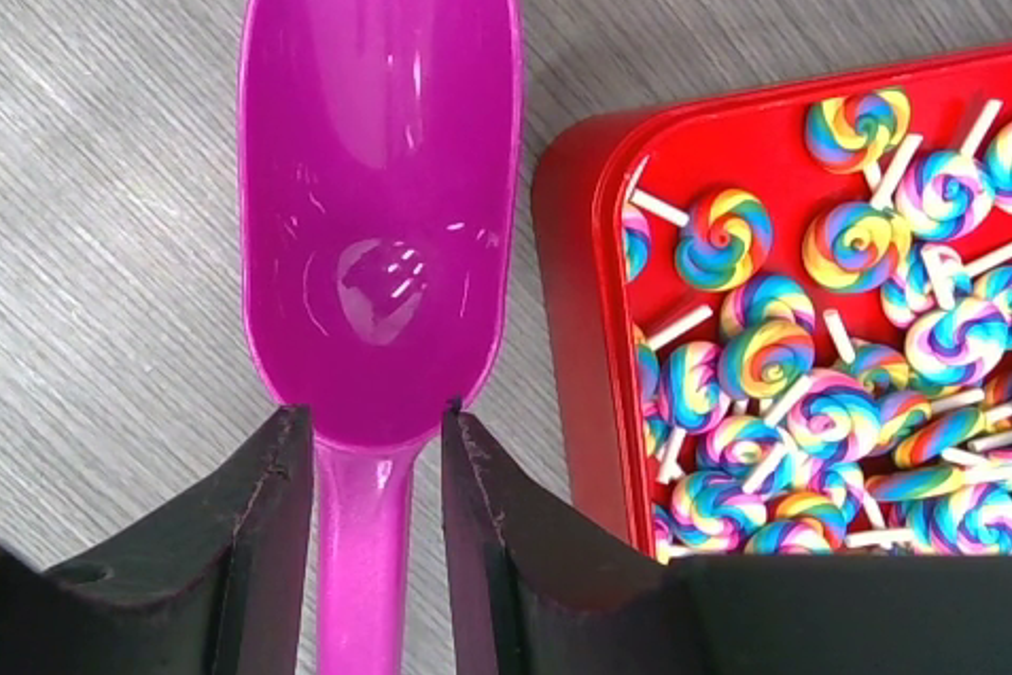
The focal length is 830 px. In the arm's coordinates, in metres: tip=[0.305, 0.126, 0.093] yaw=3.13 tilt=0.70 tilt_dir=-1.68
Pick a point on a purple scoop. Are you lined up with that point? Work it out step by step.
Purple scoop: pixel (382, 105)
Where the gripper would land if it went straight down: (365, 387)
Offset right in the image ≈ 0.003 m
Offset up in the image ≈ 0.060 m
Image right, in the arm's axes = (cos(yaw), sin(yaw)) = (cos(3.13), sin(3.13)) = (-1.000, 0.012)
Image up, in the arm's axes = (-sin(yaw), cos(yaw)) = (-0.012, -1.000)
Move = offset right × image right + offset up × image up = 0.003 × (-1.000, 0.012) + 0.060 × (-0.012, -1.000) = (-0.004, -0.060) m
Target = tip + move = (0.305, 0.126) + (-0.004, -0.060) = (0.301, 0.066) m
Length of the move = √((-0.004)² + (-0.060)²) = 0.060 m
Lined up (within 0.02 m)? 0.060 ≥ 0.02, so no
